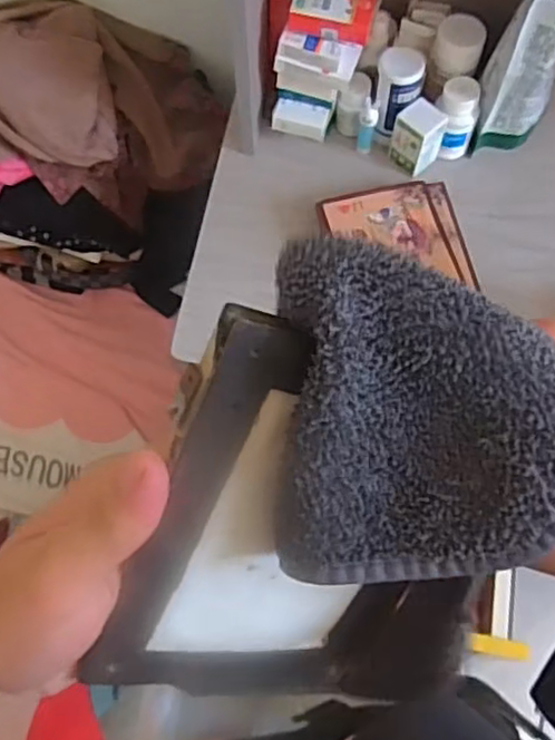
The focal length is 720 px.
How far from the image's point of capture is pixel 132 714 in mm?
895

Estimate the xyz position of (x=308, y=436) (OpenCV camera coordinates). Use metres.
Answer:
(0.010, 0.021, 0.228)

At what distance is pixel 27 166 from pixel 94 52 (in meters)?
0.158

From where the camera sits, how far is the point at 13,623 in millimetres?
233

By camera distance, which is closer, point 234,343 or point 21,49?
point 234,343

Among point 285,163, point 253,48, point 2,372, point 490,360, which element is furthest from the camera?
point 2,372

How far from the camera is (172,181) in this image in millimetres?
982

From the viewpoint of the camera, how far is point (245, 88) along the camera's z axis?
2.457ft

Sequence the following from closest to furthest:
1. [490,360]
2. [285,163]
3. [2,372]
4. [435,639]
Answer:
[490,360]
[435,639]
[285,163]
[2,372]

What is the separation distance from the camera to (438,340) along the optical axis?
0.217m

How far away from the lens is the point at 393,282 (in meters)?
0.220

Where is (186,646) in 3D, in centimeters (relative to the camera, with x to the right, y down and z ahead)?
(-3.5, 10.8, 28.1)

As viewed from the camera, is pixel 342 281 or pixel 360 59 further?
pixel 360 59

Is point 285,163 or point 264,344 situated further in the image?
point 285,163

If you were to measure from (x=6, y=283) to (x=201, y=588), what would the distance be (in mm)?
888

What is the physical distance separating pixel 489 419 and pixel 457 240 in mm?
577

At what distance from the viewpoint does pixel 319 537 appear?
0.243 m

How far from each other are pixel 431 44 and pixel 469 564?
0.689 m

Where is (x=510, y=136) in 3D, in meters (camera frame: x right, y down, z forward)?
(0.261, -0.261, 0.807)

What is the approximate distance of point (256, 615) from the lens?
28.9cm

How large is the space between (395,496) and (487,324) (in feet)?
0.212

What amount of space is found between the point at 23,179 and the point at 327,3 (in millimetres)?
418

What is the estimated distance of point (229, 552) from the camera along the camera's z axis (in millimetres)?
266
